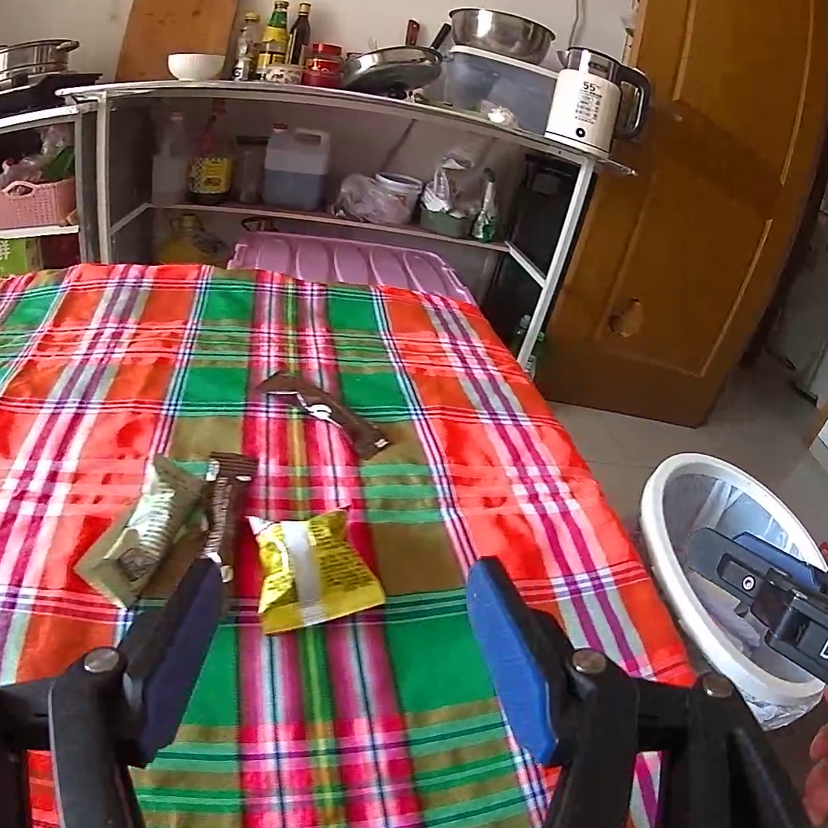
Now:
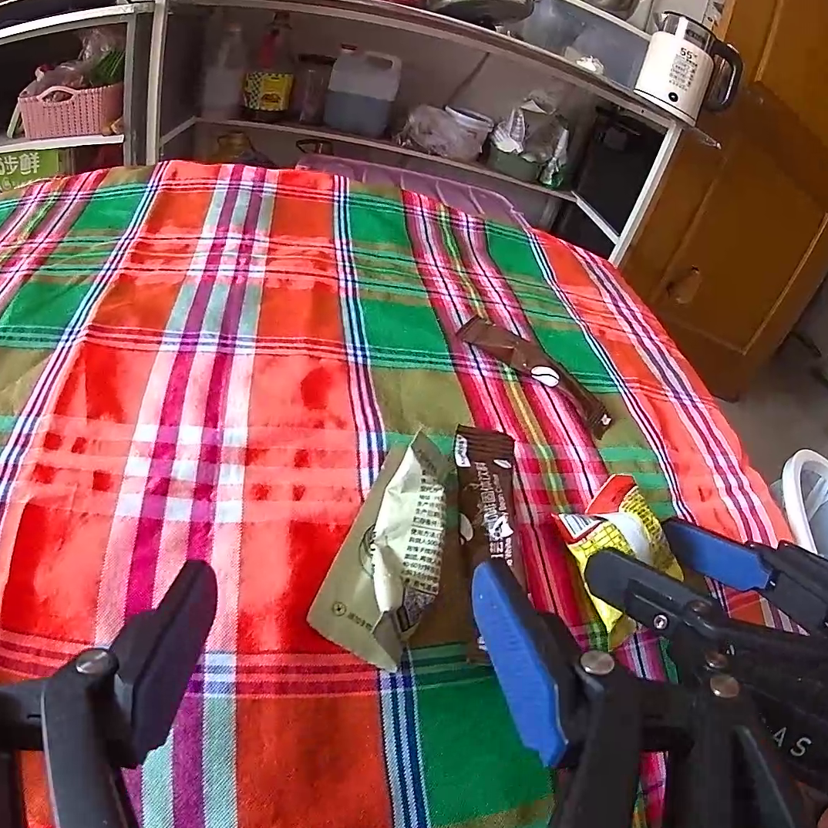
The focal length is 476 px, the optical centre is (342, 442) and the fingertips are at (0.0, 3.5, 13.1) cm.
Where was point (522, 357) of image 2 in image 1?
[303, 399]
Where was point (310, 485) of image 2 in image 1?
[106, 494]
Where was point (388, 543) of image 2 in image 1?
[135, 527]
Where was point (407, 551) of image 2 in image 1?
[145, 532]
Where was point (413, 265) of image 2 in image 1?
[247, 335]
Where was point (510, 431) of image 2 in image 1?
[272, 456]
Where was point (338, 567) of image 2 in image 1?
[103, 541]
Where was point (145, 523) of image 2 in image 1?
[8, 515]
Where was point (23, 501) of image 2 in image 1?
out of view
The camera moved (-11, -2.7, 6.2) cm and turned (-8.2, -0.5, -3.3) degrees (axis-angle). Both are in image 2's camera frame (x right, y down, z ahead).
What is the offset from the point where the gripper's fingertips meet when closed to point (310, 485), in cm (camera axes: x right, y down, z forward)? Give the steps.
Match in image 1: (106, 494)
Lens distortion: too large to triangulate
Estimated depth ≈ 16.4 cm
Right of the camera = (x − centre x) × depth / focal length = (310 − 342) × 16.4 / 476 = -1.1 cm
Down from the camera = (y − centre y) × depth / focal length = (485 − 442) × 16.4 / 476 = 1.5 cm
From the fingertips = (right, down, depth) − fingertips = (-1.1, 1.5, 16.4) − (0.0, 3.5, 13.1) = (-1.1, -2.0, 3.3) cm
If I closed now, would that point be between the fingertips? no
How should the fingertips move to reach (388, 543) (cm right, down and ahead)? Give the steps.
Match in image 1: (135, 527)
Lens distortion: too large to triangulate
Estimated depth ≈ 14.5 cm
Right of the camera = (x − centre x) × depth / focal length = (388 − 342) × 14.5 / 476 = 1.4 cm
Down from the camera = (y − centre y) × depth / focal length = (543 − 442) × 14.5 / 476 = 3.1 cm
From the fingertips = (right, down, depth) − fingertips = (1.4, 3.1, 14.5) − (0.0, 3.5, 13.1) = (1.4, -0.4, 1.4) cm
If I closed now, would that point be between the fingertips? maybe
